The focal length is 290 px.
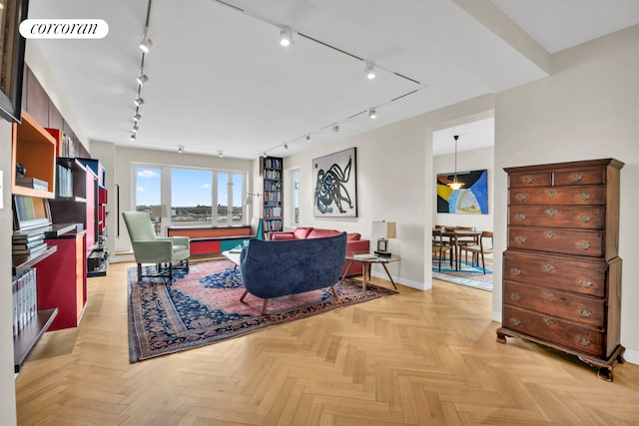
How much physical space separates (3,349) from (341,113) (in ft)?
13.4

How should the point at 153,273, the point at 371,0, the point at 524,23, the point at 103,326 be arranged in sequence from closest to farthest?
the point at 371,0
the point at 524,23
the point at 103,326
the point at 153,273

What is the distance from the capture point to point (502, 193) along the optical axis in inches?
120

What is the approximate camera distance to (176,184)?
24.0 ft

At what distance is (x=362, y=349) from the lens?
2445 mm

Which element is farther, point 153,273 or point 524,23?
point 153,273

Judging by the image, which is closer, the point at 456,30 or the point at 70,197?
the point at 456,30

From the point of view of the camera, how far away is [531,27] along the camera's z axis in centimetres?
230

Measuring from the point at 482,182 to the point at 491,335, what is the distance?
477 centimetres

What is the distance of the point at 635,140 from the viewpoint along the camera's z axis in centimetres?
227

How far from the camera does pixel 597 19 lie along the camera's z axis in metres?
2.21

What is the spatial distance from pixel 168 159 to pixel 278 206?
294cm

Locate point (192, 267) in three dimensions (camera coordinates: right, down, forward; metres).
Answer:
(-2.53, 1.09, 5.70)

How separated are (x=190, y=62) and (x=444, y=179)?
646 centimetres

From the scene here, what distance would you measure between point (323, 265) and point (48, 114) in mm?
3265

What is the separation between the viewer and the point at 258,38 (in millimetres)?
2377

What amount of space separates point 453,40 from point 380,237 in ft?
9.18

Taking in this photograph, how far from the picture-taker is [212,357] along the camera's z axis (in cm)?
231

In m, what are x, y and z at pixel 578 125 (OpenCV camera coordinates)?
(2.29, -0.78, 2.53)

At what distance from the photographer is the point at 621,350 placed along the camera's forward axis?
2.23m

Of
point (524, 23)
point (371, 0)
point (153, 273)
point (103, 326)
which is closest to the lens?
point (371, 0)

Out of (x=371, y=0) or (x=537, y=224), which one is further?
(x=537, y=224)

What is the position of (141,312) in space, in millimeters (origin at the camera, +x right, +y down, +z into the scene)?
(-2015, 1129, 3242)
